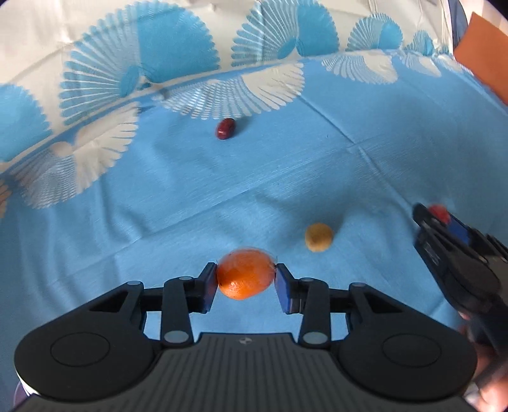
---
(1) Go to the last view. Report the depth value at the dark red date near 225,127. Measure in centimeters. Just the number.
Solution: 27.8
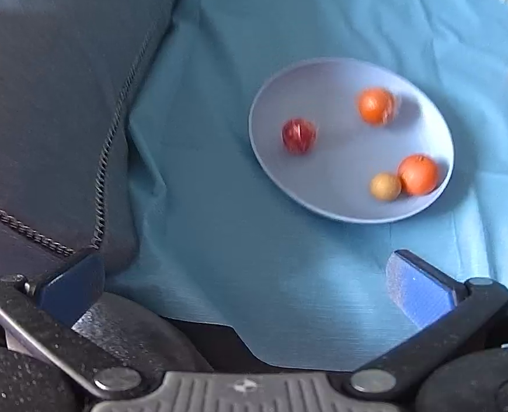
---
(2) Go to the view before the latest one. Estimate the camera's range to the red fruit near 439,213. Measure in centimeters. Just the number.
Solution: 18.2
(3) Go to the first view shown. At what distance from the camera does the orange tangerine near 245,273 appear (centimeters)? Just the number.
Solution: 13.6
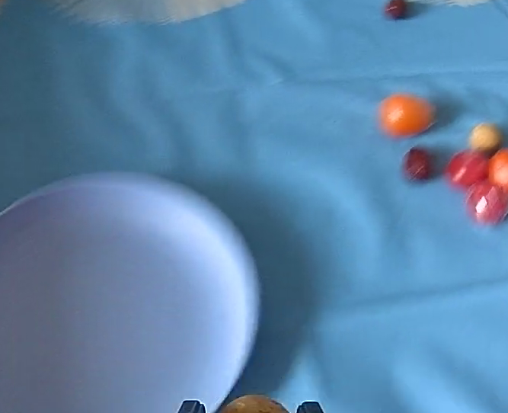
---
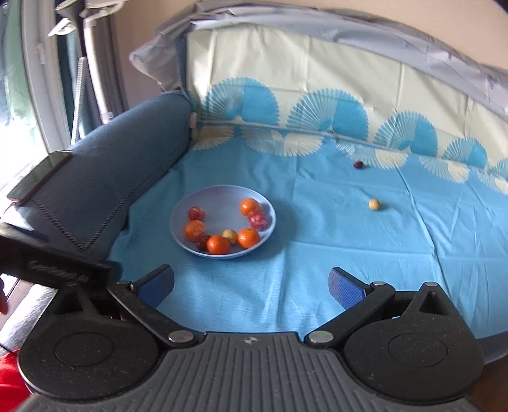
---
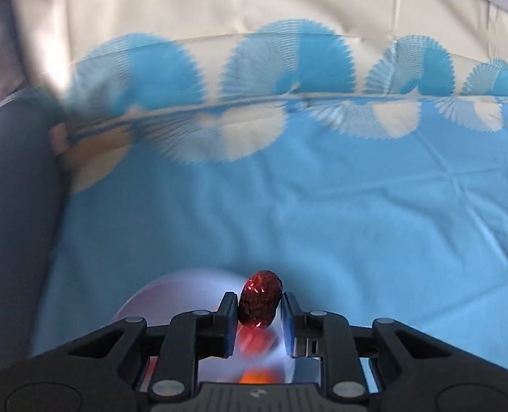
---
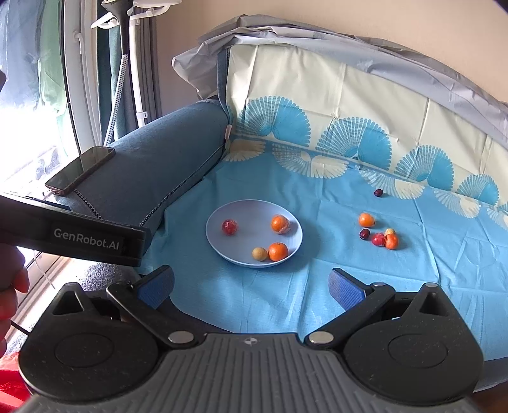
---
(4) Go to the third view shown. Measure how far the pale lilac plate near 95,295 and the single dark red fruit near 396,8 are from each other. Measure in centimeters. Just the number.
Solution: 39.6
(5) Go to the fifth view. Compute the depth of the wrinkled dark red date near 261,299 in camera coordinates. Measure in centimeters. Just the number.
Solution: 14.0
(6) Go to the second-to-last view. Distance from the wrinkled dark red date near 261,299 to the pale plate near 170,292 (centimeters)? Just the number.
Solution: 21.5
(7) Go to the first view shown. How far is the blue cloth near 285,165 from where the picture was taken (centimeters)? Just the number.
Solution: 26.2
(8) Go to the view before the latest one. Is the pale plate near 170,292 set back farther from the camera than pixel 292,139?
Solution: no
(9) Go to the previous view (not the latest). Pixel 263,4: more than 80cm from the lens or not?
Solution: no
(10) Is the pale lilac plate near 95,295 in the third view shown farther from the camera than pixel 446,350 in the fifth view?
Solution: yes
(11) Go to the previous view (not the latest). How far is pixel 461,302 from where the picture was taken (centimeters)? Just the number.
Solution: 30.5
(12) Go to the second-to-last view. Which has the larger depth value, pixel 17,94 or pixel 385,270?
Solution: pixel 17,94
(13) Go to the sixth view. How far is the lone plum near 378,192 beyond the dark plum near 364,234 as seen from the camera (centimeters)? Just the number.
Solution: 13.9
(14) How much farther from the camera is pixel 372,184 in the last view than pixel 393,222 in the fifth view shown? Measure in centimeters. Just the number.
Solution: 29.5
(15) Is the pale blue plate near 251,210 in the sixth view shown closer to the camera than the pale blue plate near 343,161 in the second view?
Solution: no
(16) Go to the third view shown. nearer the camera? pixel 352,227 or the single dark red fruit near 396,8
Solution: pixel 352,227
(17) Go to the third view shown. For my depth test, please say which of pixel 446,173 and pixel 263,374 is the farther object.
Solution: pixel 446,173
